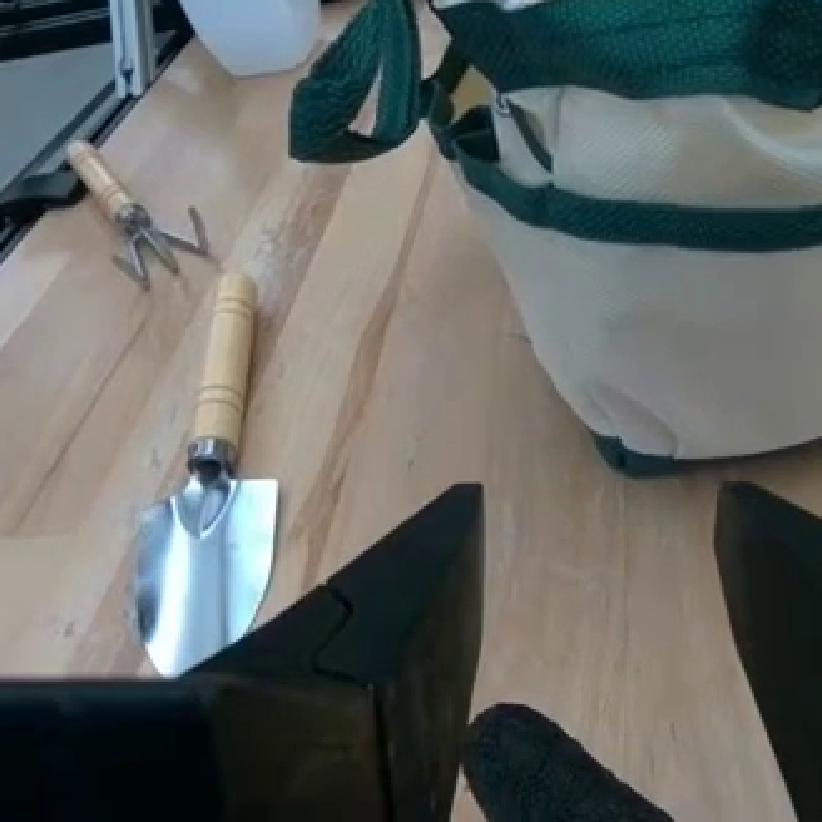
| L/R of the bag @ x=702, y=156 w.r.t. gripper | right |
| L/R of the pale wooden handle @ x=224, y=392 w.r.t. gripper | left |
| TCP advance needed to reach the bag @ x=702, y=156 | 0.058 m |
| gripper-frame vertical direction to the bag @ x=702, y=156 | up |
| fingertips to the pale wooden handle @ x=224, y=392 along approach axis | 0.176 m |
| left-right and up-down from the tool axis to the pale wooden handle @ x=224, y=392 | left by 0.117 m; down by 0.051 m |
